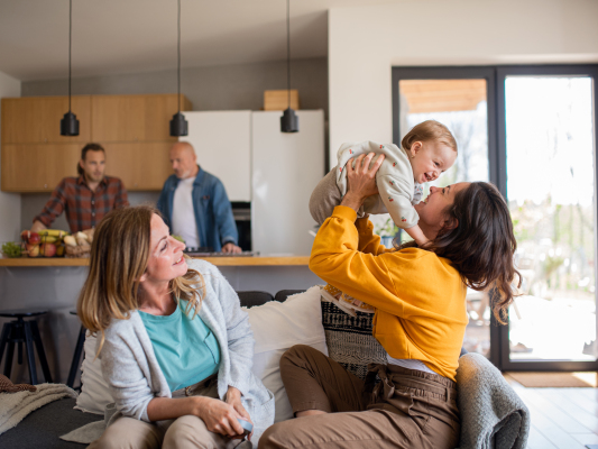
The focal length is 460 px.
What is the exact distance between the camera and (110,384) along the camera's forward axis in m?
1.24

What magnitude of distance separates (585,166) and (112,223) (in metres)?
3.88

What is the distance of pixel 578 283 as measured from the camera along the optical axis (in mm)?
3812

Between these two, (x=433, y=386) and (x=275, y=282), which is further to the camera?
(x=275, y=282)

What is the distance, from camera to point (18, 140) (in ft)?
15.8

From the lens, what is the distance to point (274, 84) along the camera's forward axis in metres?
5.07

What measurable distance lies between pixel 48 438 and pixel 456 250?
4.57ft

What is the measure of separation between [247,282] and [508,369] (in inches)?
94.3

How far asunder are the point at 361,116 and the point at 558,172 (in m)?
1.70

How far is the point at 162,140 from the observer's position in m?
4.67

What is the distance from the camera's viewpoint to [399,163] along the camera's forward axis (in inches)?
55.5

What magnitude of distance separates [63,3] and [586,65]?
13.8 ft

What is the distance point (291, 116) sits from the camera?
3.43m

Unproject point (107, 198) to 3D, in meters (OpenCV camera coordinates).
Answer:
(-1.63, -0.22, 3.90)

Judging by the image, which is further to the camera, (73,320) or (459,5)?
(459,5)

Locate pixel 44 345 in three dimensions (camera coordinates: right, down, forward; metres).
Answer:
(-1.66, 0.79, 2.99)

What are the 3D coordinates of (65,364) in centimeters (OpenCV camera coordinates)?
(-151, 90, 296)

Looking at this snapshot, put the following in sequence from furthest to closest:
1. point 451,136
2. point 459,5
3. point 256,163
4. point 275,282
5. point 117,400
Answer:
point 256,163 → point 459,5 → point 275,282 → point 451,136 → point 117,400

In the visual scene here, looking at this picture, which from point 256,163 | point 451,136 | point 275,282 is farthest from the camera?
point 256,163

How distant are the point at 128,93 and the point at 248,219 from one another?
204 centimetres

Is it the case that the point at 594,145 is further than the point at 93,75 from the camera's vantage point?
No

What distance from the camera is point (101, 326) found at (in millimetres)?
1224

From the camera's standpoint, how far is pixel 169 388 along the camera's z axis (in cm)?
135
